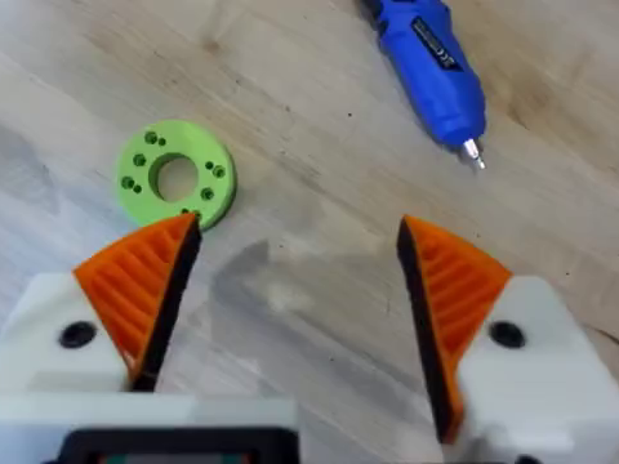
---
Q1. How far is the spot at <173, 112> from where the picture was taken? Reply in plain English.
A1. In this image, the depth of the spot at <173, 112> is roughly 37.3 cm.

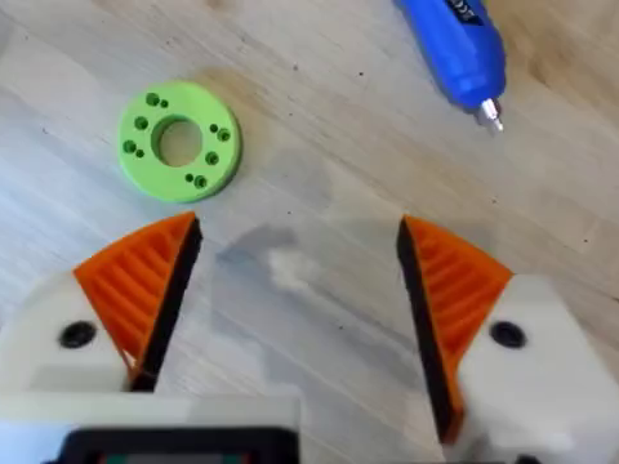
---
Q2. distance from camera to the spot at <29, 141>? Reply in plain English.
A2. The spot at <29, 141> has a depth from the camera of 35.1 cm.

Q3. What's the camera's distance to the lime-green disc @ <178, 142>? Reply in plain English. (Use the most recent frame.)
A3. Seen from the camera, the lime-green disc @ <178, 142> lies at a depth of 35.2 cm.

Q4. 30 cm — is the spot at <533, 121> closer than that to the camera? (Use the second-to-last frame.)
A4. no

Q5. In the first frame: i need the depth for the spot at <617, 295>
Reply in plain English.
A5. The estimated depth of the spot at <617, 295> from the camera is 38.8 cm.

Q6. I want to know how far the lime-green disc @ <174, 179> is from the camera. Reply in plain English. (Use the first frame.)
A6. Measured from the camera, the lime-green disc @ <174, 179> is 36.5 cm away.

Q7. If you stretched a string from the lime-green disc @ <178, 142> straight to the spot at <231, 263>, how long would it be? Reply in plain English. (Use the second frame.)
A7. The distance from the lime-green disc @ <178, 142> to the spot at <231, 263> is 10.0 cm.

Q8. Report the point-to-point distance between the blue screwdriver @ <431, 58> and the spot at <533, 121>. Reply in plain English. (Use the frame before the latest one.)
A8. The estimated distance from the spot at <533, 121> to the blue screwdriver @ <431, 58> is 10.9 cm.

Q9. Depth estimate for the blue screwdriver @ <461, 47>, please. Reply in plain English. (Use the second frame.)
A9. Looking through the camera, the blue screwdriver @ <461, 47> is about 32.6 cm away.

